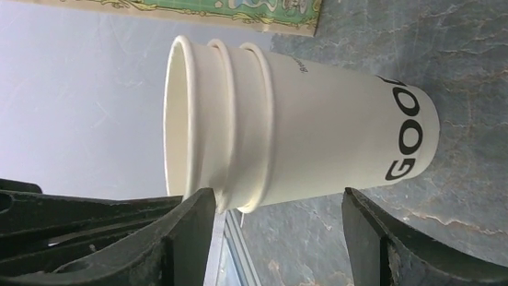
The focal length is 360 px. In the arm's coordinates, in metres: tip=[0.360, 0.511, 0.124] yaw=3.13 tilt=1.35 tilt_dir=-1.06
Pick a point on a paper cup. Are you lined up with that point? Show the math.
Paper cup: pixel (265, 127)
Where the gripper would land, going straight down: (465, 193)
Error right in the picture ≈ 0.000 m
Error up in the picture ≈ 0.028 m
Picture right, in the arm's axes = (cos(yaw), sin(yaw)) = (cos(3.13), sin(3.13)) = (-1.000, 0.012)
Picture up, in the arm's axes = (-sin(yaw), cos(yaw)) = (-0.012, -1.000)
Move = error right × picture right + error up × picture up = 0.000 × (-1.000, 0.012) + 0.028 × (-0.012, -1.000) = (0.000, -0.028) m
New position = tip + move = (0.360, 0.511) + (0.000, -0.028) = (0.360, 0.483) m
Distance to move = √(0.000² + (-0.028)²) = 0.028 m
Lined up (within 0.02 m)? 0.028 ≥ 0.02, so no
